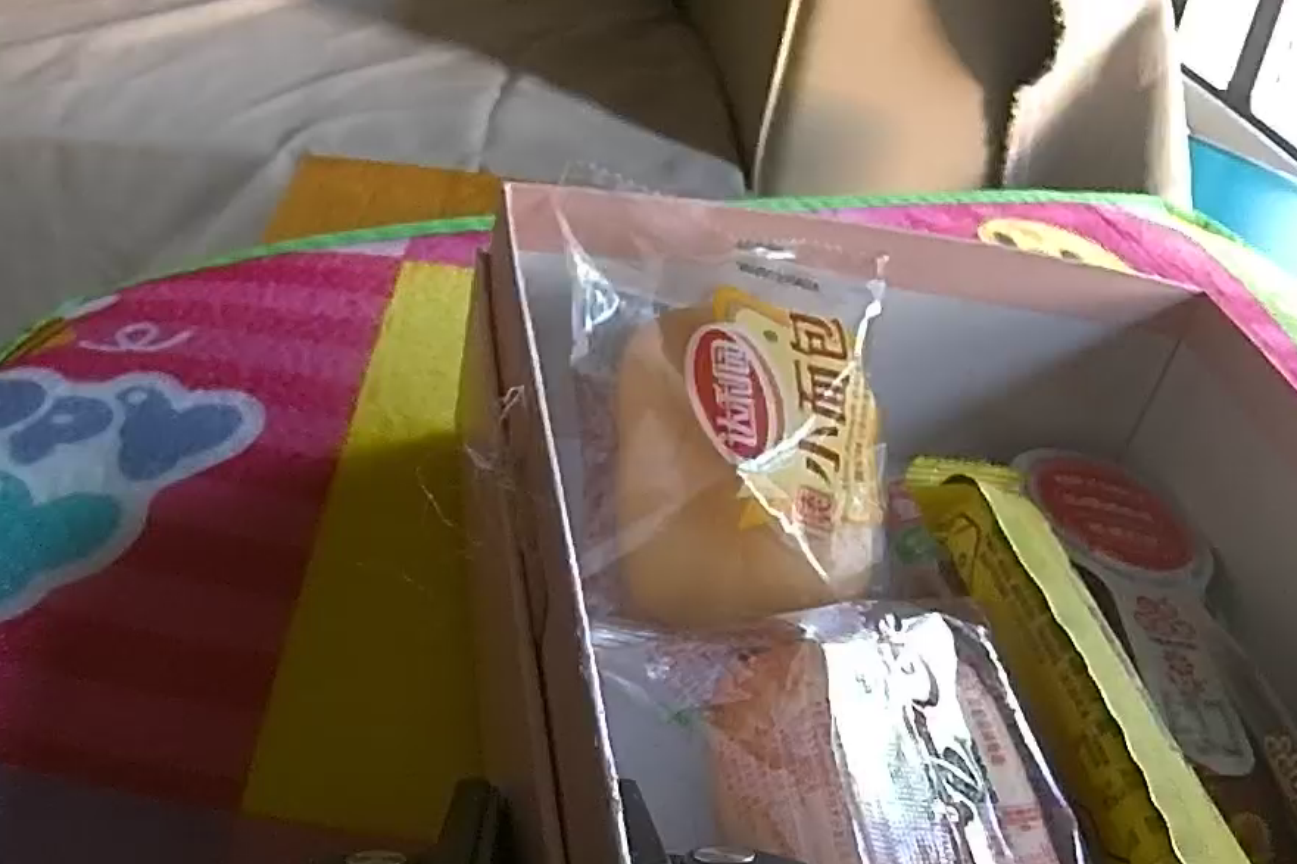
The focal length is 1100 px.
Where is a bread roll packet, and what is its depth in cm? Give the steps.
Pixel: (727, 418)
Opposite edges: (582, 437), (880, 435)
Span in the image = sqrt((880 - 582)**2 + (437 - 435)**2) = 298 px
True span ~ 5.8 cm
Depth = focal length * true span / span in the image = 1100 * 5.8 / 298 = 21.4 cm
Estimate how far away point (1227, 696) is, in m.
0.201
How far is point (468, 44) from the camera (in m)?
0.735
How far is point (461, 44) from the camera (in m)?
0.739
